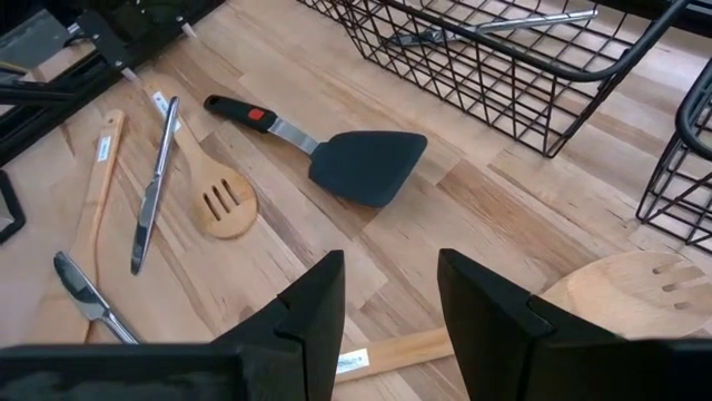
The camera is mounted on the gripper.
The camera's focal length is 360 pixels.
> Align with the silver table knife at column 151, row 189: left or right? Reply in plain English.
To line up with the silver table knife at column 151, row 189, the gripper must shift left.
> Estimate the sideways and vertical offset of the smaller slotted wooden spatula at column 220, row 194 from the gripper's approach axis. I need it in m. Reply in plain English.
To line the gripper up with the smaller slotted wooden spatula at column 220, row 194 in its own frame, it should move 0.157 m left and 0.068 m down.
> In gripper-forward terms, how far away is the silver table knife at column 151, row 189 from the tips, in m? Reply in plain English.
The forward offset of the silver table knife at column 151, row 189 from the gripper's fingertips along the gripper's pointing direction is 0.279 m.
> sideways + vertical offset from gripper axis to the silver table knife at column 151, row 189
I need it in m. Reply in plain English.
To center the silver table knife at column 151, row 189 on the tool axis, the gripper moves 0.246 m left and 0.074 m down.
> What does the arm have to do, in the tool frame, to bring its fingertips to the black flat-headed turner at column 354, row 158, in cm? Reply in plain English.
The fingertips will meet the black flat-headed turner at column 354, row 158 after a gripper-frame move of 2.0 cm left, 2.7 cm down and 23.1 cm forward.
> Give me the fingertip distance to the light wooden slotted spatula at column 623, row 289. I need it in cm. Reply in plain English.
The straight-line distance between the gripper tips and the light wooden slotted spatula at column 623, row 289 is 22.2 cm.
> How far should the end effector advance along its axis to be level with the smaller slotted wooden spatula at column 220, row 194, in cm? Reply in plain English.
The fingertips would draw even with the smaller slotted wooden spatula at column 220, row 194 after a forward move of 25.0 cm.
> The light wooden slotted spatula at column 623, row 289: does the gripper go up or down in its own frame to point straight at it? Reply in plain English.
For pointing at the light wooden slotted spatula at column 623, row 289, the required vertical shift in the gripper's frame is down.
